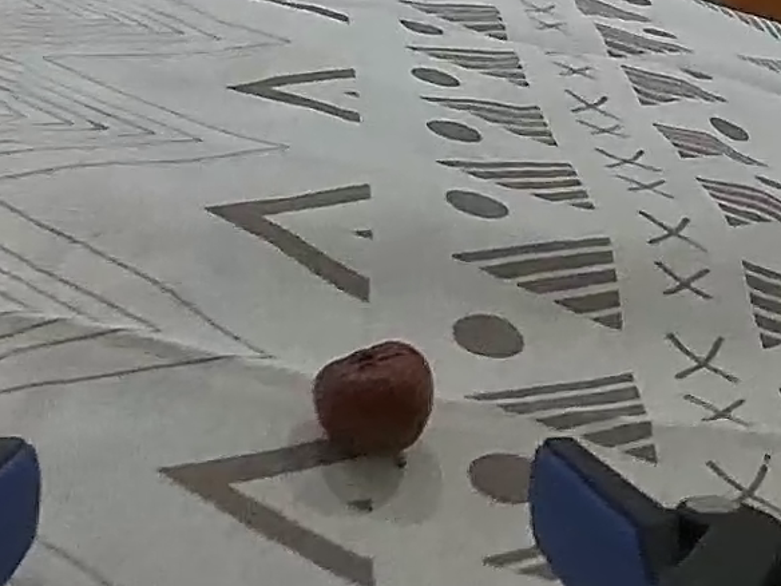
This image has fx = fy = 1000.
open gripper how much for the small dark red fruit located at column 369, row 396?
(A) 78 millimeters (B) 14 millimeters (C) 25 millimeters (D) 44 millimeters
(C) 25 millimeters
